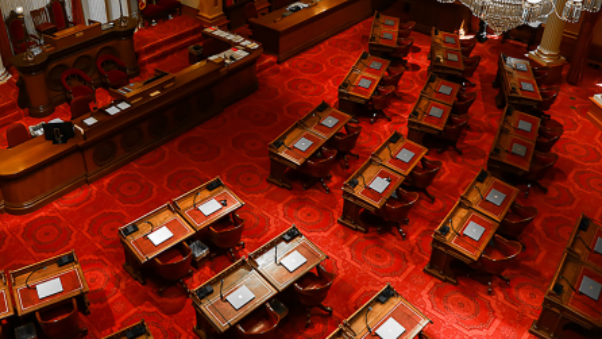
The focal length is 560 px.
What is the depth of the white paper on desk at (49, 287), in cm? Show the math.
Opposite edges: (36, 292), (61, 283)
Physical size ≈ 29.0 cm
Size in pixels = sqrt((61 - 36)^2 + (292 - 283)^2) = 27 px
Depth = focal length * physical size / size in pixels = 560 * 29.0 / 27 = 601.5 cm
